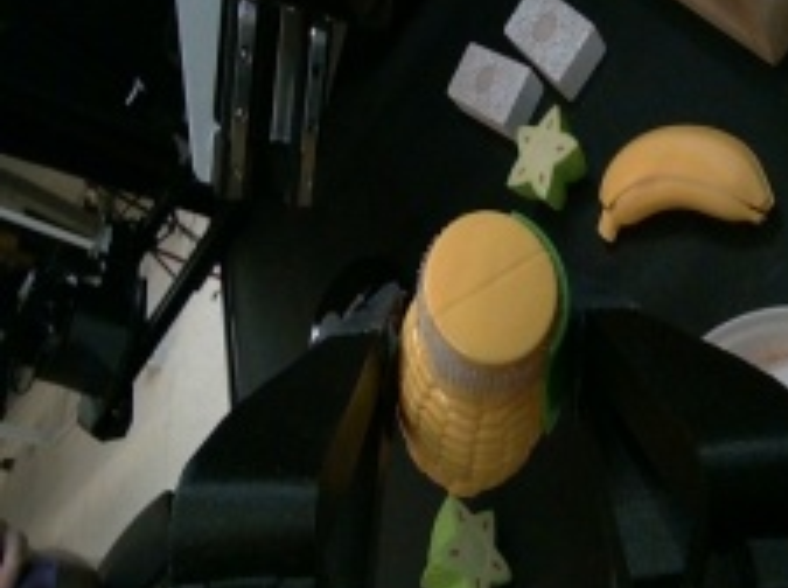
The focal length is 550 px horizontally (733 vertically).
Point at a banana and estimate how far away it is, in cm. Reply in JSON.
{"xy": [709, 169], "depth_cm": 27.5}
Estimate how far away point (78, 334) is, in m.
0.661
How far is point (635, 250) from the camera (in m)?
0.317
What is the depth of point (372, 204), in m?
0.506
